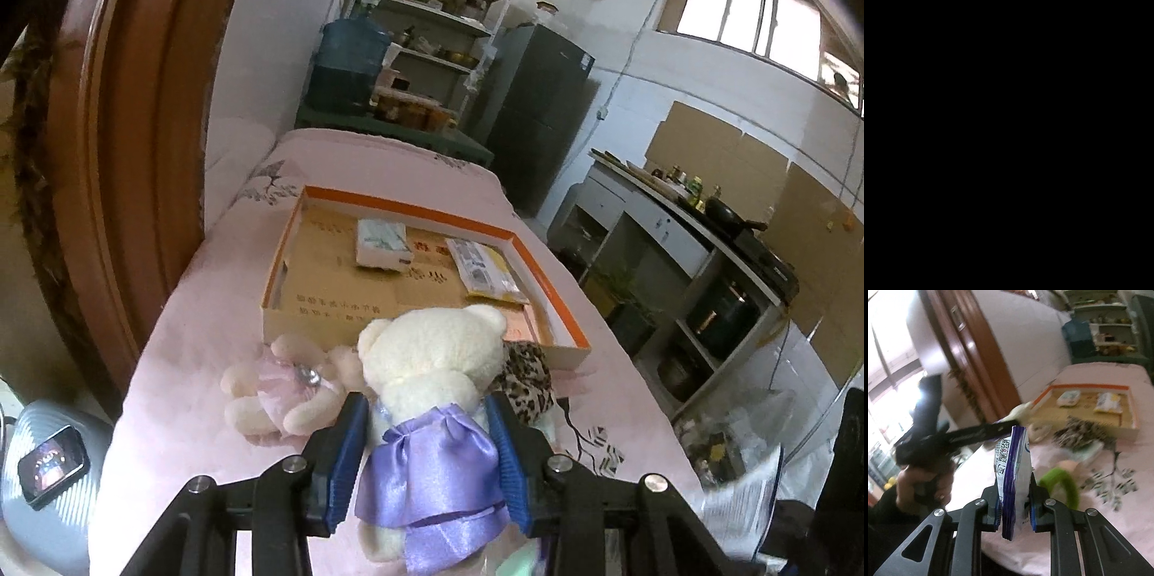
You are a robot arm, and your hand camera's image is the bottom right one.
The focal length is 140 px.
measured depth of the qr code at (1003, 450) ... 9.0 cm
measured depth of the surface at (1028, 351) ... 54.0 cm
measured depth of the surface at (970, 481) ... 28.2 cm
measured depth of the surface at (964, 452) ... 128.3 cm
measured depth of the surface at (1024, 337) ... 51.7 cm
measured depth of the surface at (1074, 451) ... 21.3 cm
